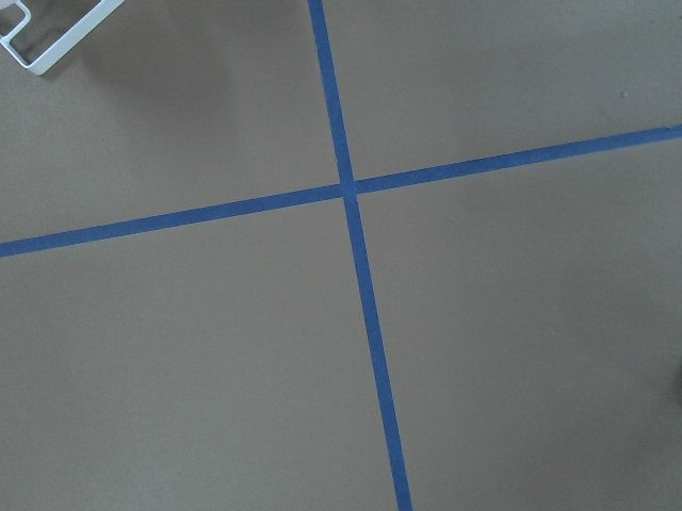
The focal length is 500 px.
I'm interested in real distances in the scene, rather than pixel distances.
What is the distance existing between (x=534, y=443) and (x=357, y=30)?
321 millimetres

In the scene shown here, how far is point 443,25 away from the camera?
0.353 m

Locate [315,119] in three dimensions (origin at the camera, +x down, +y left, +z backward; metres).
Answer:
(-0.099, 0.018, -0.353)

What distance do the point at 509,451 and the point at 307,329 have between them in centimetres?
16.9

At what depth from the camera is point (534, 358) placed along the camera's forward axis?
353 millimetres

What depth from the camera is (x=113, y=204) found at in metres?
0.354

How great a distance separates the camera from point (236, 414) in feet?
1.158

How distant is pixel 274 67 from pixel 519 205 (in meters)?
0.201

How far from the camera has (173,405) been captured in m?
0.353

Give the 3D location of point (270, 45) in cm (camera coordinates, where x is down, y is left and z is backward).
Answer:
(-15.2, 5.1, -35.4)

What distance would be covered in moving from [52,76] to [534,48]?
0.345 meters

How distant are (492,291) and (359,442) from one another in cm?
14.4

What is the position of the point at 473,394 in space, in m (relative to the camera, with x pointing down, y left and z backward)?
(0.097, -0.094, -0.353)

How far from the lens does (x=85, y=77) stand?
1.161 ft

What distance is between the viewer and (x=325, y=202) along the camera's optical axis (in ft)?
1.159

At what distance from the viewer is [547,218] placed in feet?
1.158

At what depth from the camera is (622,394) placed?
13.89 inches

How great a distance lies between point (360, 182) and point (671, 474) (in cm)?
30.6
